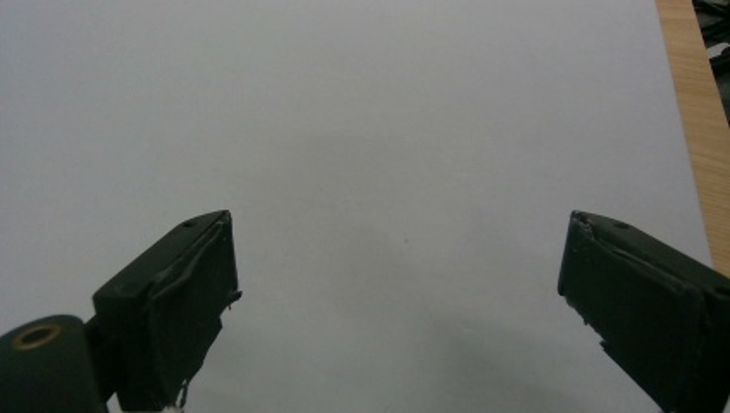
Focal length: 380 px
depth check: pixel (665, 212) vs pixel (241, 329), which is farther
pixel (665, 212)
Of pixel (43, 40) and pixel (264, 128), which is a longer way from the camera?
pixel (43, 40)
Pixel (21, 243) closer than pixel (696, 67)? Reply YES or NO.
YES
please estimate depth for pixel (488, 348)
approx. 12.8 centimeters
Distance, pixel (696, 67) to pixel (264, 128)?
approx. 26.3 centimeters
